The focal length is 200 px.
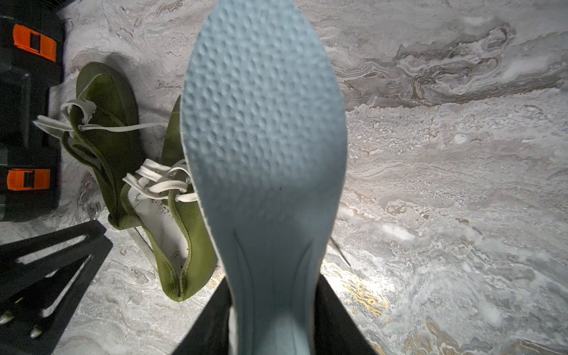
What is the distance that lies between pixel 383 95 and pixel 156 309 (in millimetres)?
447

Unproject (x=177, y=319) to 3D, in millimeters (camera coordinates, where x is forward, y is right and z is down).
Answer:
(317, -156, 217)

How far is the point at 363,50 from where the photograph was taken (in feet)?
0.791

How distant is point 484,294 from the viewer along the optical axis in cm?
20.7

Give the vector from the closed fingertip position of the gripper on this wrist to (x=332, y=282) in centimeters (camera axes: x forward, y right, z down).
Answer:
(15.5, 7.2, 7.7)

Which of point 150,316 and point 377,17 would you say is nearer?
point 377,17

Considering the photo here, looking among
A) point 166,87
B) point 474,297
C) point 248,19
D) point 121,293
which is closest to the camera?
point 248,19

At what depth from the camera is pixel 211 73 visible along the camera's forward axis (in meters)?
0.066

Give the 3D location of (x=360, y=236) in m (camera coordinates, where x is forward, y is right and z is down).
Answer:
(0.241, 0.104, 0.071)

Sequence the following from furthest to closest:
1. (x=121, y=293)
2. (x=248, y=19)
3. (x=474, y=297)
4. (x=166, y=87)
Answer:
(x=121, y=293) > (x=166, y=87) > (x=474, y=297) > (x=248, y=19)

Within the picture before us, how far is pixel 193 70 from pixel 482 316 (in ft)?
1.082

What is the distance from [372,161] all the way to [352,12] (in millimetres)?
173

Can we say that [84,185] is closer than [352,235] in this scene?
No

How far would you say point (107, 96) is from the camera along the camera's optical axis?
30.2cm

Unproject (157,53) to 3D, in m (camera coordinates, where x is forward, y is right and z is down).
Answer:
(0.322, -0.190, -0.181)

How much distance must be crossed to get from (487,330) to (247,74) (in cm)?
32.5

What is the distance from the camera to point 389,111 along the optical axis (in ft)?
0.765

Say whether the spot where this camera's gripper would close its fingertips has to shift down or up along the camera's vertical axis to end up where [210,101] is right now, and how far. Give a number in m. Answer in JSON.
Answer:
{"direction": "up", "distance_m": 0.073}

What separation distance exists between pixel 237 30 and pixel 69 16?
0.546 m

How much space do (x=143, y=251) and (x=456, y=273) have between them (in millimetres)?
435

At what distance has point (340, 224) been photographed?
0.247 metres

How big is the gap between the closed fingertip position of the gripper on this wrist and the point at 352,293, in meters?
0.197

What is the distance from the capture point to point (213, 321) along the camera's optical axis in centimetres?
6.7

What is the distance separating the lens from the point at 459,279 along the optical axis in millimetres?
213

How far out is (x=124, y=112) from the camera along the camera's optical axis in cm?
31.1

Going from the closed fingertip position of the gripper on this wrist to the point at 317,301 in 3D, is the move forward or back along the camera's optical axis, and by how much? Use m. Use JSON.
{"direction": "back", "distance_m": 0.018}
